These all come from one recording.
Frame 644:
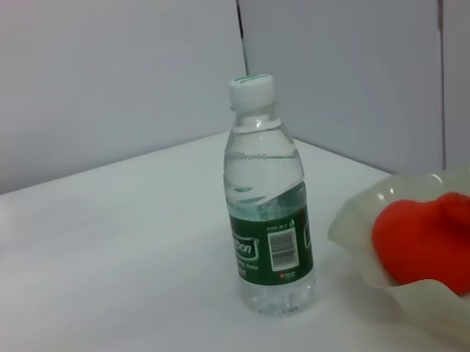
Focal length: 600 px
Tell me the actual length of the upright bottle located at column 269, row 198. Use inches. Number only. 7.1
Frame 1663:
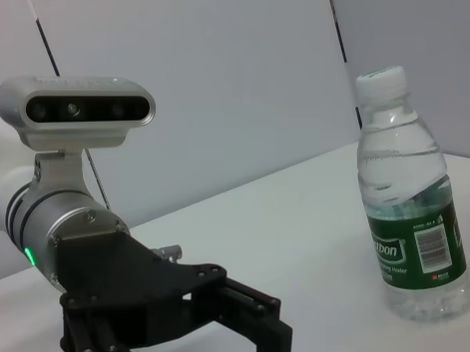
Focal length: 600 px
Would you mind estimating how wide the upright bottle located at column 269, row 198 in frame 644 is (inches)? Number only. 2.3
